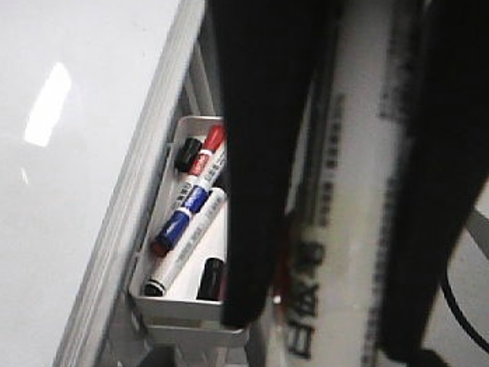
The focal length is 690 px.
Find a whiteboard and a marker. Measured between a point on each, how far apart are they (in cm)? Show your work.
Whiteboard: at (18, 28), depth ≈ 39.3 cm
Marker: at (321, 357), depth ≈ 10.2 cm
Offset across the image ≈ 19.8 cm
Depth offset = 39.3 − 10.2 = 29.1 cm
Straight-line distance = √(offset across the image² + depth offset²) = √(19.8² + 29.1²) = 35.2 cm
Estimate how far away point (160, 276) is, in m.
0.54
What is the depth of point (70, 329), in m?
0.33
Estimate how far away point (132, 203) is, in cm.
38.5
